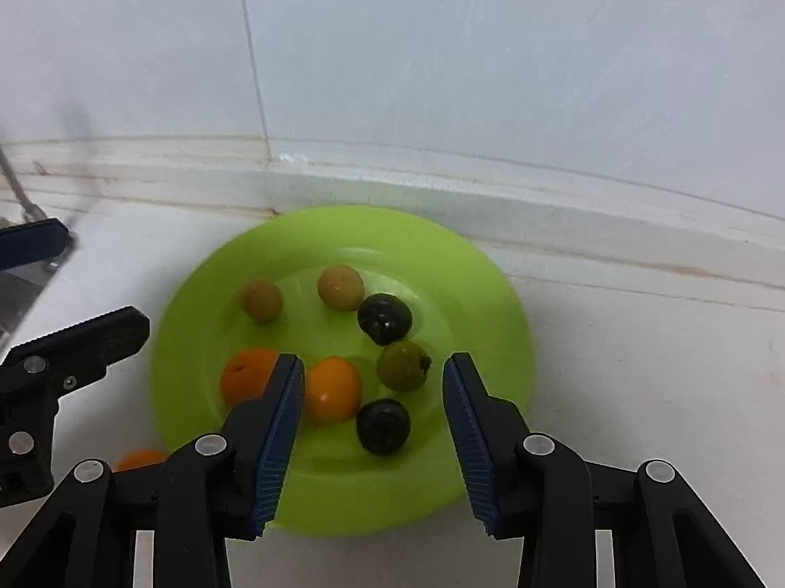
Is the green fruit at pixel column 403, row 365 narrow enough to fit in the gripper, which opens to 1 centimetre? True or false?
=> false
The green fruit at pixel column 403, row 365 won't move. To reach it, does the green plate at pixel column 338, row 489 go up or down in the image?
=> up
Imagine sliding the green fruit at pixel column 403, row 365 to where the smaller orange fruit at pixel column 334, row 390 is: how far left/right, up/down and forward/back does it go, by the camera's axes? Measure in centimetres.
=> 3.4 centimetres to the left / 0.9 centimetres down / 1.3 centimetres back
